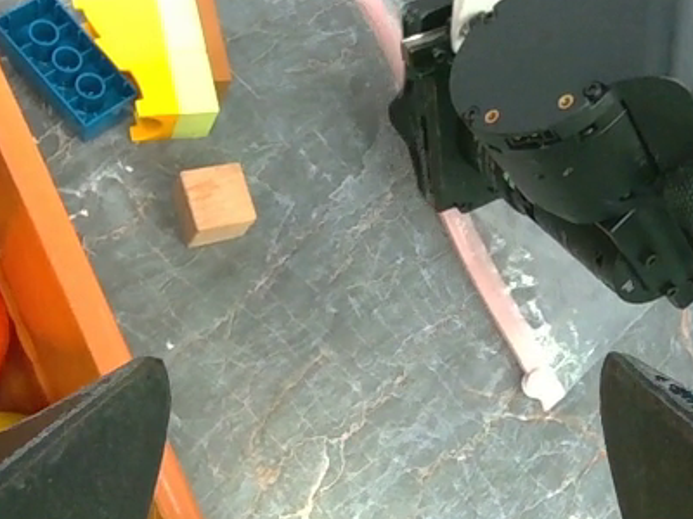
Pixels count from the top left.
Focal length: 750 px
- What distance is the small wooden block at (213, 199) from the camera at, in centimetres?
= 35.1
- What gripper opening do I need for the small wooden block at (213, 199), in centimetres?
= 3.5
